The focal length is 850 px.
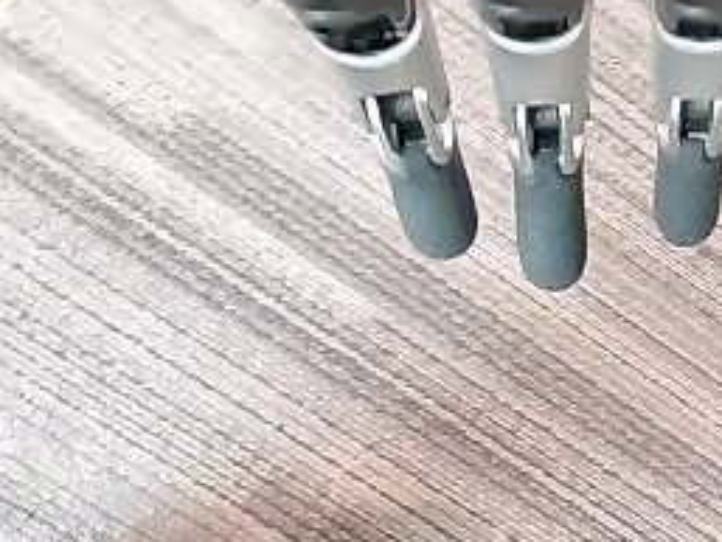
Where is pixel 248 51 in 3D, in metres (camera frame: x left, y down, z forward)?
(0.053, -0.112, 0.497)

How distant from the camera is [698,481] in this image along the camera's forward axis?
422 millimetres

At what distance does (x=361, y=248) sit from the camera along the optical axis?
461mm

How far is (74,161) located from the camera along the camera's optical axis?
47.2 cm

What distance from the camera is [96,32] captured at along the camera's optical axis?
49.5 cm

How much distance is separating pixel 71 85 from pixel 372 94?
37.3 centimetres

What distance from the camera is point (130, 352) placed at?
0.442 metres

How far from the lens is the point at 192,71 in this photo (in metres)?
0.491

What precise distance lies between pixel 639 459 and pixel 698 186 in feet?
0.985

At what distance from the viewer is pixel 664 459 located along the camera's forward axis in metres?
0.426

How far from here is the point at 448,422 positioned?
0.428m

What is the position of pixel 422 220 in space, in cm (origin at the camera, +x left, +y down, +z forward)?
(-1.3, -1.0, 17.6)

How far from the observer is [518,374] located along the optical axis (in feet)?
1.443

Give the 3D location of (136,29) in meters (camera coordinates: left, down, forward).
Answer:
(0.107, -0.119, 0.497)

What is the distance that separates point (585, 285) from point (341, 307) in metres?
0.133

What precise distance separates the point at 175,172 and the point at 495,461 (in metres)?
0.215
